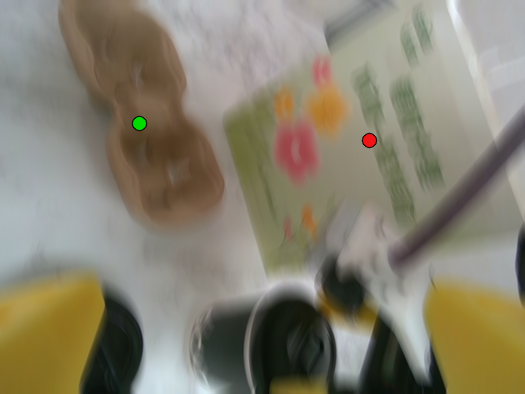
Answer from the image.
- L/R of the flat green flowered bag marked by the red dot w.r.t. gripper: right
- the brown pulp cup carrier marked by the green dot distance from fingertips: 22.4 cm
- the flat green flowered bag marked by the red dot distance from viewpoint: 29.0 cm
